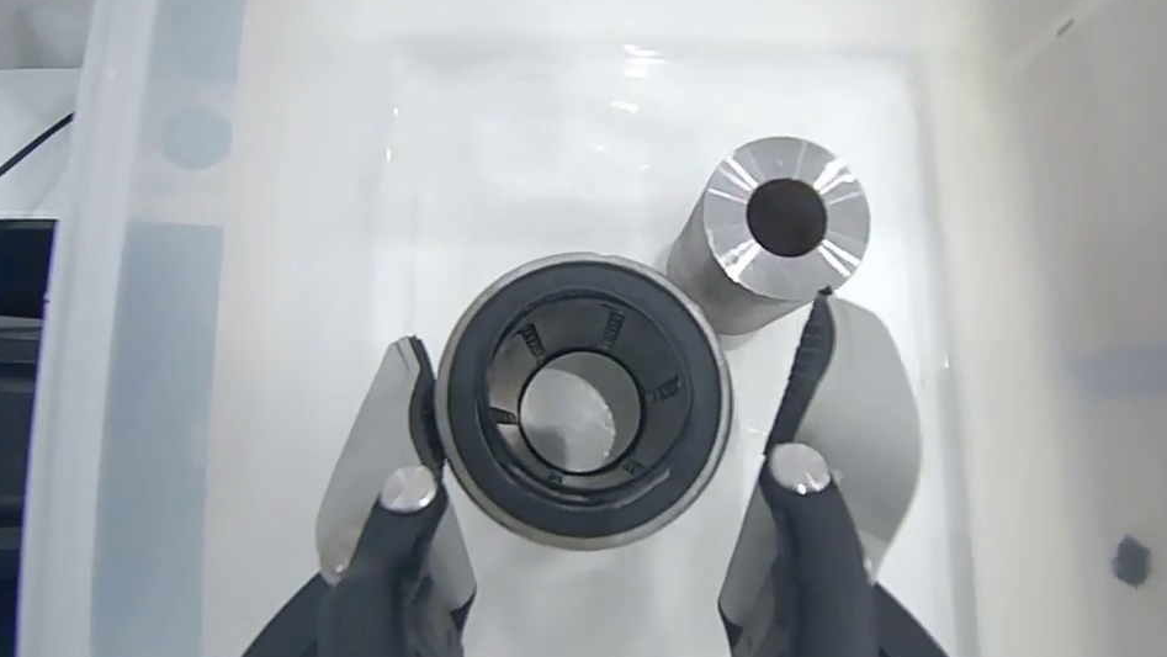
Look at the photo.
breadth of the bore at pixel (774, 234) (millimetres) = 18
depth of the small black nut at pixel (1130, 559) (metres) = 0.117
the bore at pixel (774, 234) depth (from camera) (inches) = 5.2
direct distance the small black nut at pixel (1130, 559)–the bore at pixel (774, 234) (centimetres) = 10.3
